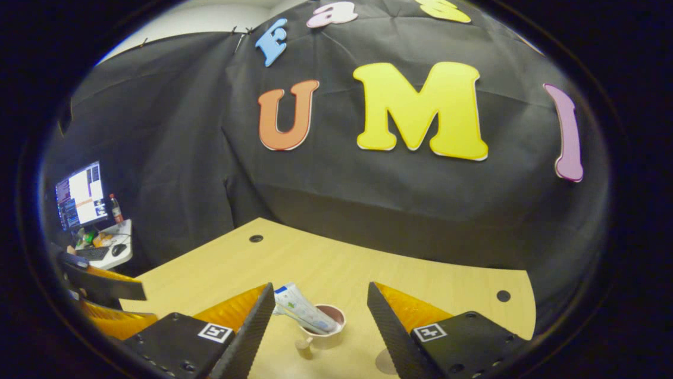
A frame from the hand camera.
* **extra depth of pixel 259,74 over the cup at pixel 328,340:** 505 mm.
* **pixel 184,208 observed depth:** 792 mm.
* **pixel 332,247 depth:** 594 mm.
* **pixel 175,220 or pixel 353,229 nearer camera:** Pixel 353,229.
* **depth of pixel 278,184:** 737 mm.
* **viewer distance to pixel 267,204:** 788 mm.
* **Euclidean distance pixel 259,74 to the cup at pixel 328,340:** 1133 mm.
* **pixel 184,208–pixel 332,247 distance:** 850 mm.
